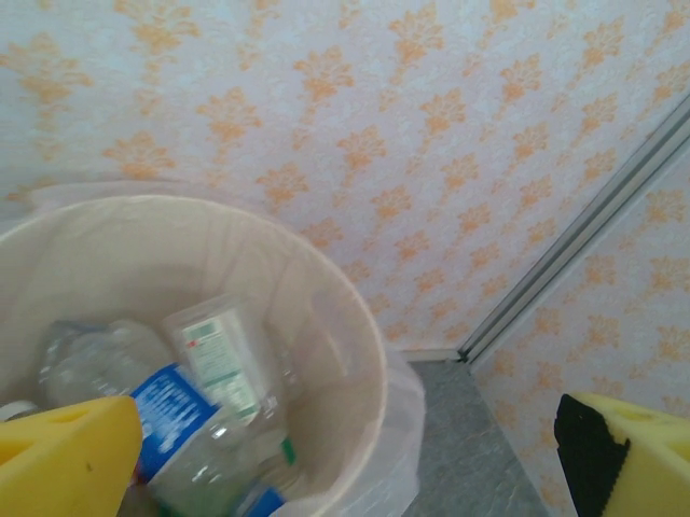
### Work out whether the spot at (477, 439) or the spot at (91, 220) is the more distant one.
The spot at (477, 439).

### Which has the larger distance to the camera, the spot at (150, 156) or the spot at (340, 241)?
The spot at (340, 241).

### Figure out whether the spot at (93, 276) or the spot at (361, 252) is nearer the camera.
The spot at (93, 276).

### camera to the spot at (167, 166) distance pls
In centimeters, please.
40.3 cm.

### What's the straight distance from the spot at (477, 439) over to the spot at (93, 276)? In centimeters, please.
60.2 cm.

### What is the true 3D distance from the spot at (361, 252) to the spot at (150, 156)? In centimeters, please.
28.7 cm.

